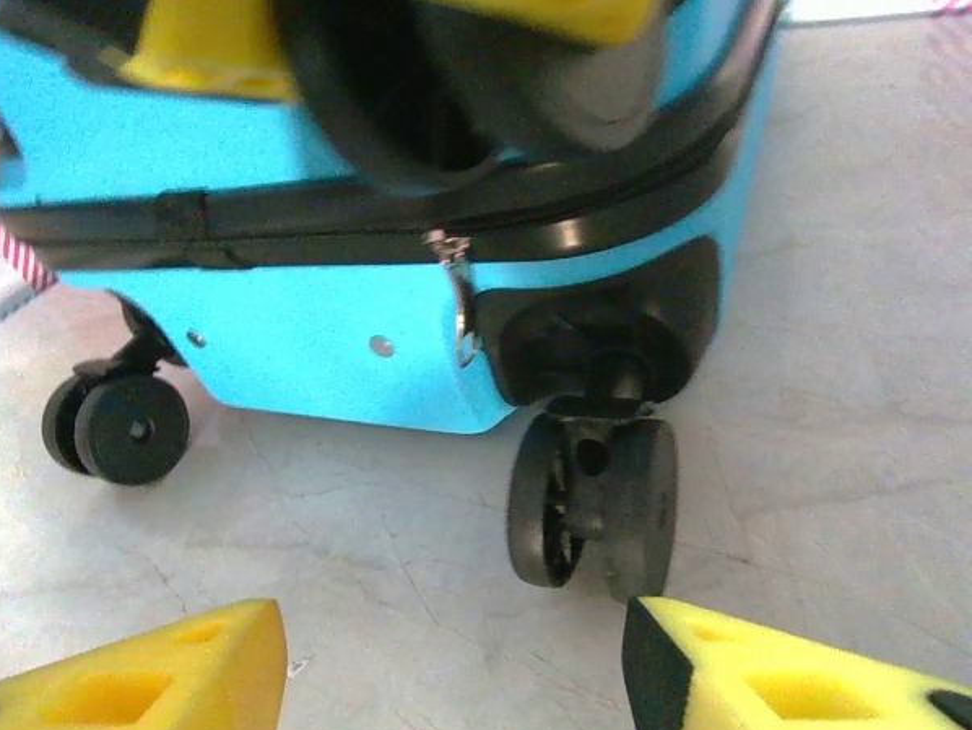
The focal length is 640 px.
Prompt: Regarding the picture, is the large black wheel @ (561, 99) down or up from the luggage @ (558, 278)?
A: up
B: down
Response: A: up

Prompt: Depth relative to the camera, the large black wheel @ (561, 99) vs the smaller wheel @ (64, 404): closer or farther?
A: farther
B: closer
Response: B: closer

Prompt: Would the gripper be moving away from the luggage if it traveled left?
A: Yes
B: No
Response: A: Yes

Prompt: From the camera's view, compared with the smaller wheel @ (64, 404), is the luggage right or left?
A: left
B: right
Response: B: right

